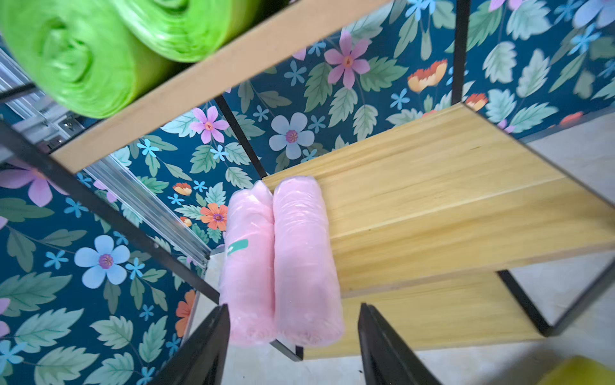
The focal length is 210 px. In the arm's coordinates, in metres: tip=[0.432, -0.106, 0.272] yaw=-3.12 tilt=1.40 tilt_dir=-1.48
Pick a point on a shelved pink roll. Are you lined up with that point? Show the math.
Shelved pink roll: pixel (308, 300)
Going straight down, the gripper lands at: (344, 374)
Error right in the image ≈ -0.005 m
Error up in the image ≈ 0.024 m
Image right, in the arm's axes = (cos(yaw), sin(yaw)) = (cos(-3.12), sin(-3.12)) = (-1.000, -0.022)
Image up, in the arm's axes = (-sin(yaw), cos(yaw)) = (0.022, -1.000)
Move = error right × image right + error up × image up = -0.005 × (-1.000, -0.022) + 0.024 × (0.022, -1.000) = (0.006, -0.024) m
Target = tip + move = (0.432, -0.106) + (0.006, -0.024) = (0.438, -0.130) m
Distance to move = √(0.006² + (-0.024)²) = 0.025 m
Lined up (within 0.02 m)? 0.025 ≥ 0.02, so no
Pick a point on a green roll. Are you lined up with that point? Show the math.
Green roll: pixel (75, 48)
Going straight down, the gripper lands at: (344, 374)
Error right in the image ≈ -0.043 m
Error up in the image ≈ 0.049 m
Image right, in the arm's axes = (cos(yaw), sin(yaw)) = (cos(-3.12), sin(-3.12)) = (-1.000, -0.022)
Image up, in the arm's axes = (-sin(yaw), cos(yaw)) = (0.022, -1.000)
Move = error right × image right + error up × image up = -0.043 × (-1.000, -0.022) + 0.049 × (0.022, -1.000) = (0.044, -0.048) m
Target = tip + move = (0.432, -0.106) + (0.044, -0.048) = (0.476, -0.154) m
Distance to move = √(0.044² + (-0.048)²) = 0.065 m
Lined up (within 0.02 m)? 0.065 ≥ 0.02, so no
